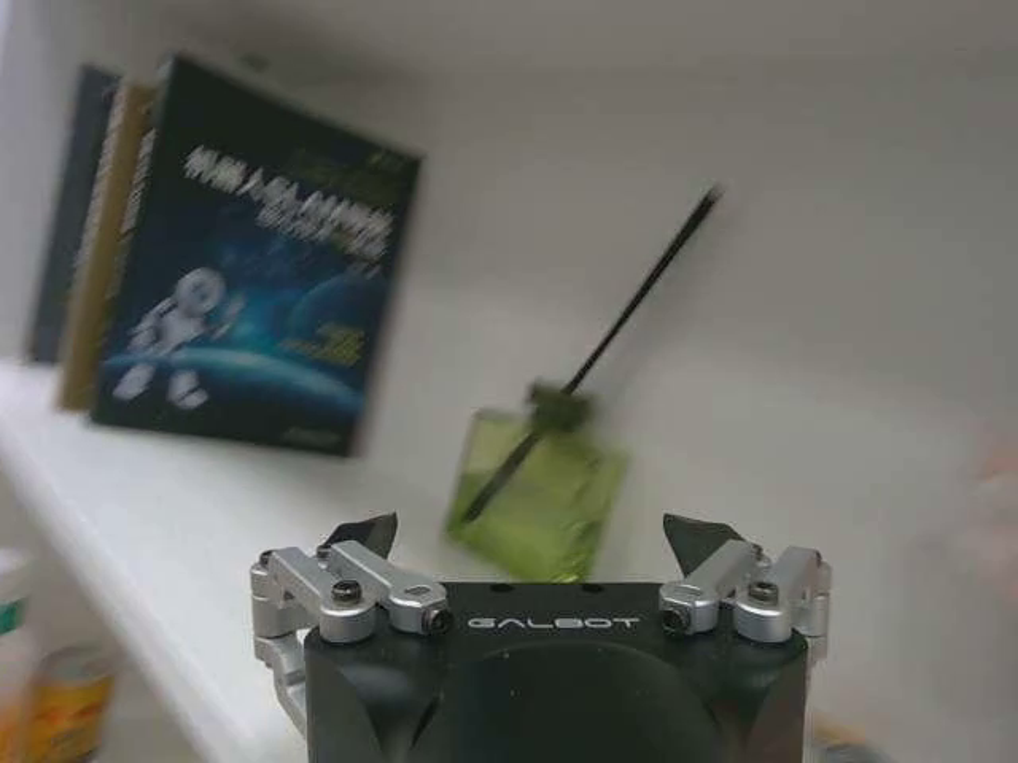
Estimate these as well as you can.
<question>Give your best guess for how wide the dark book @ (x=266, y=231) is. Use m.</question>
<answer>About 0.184 m</answer>
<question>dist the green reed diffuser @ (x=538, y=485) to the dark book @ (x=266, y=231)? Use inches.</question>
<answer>About 10.9 in</answer>
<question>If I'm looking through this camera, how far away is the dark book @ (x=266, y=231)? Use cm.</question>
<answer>About 45.8 cm</answer>
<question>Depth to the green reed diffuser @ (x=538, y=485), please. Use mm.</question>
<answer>About 366 mm</answer>
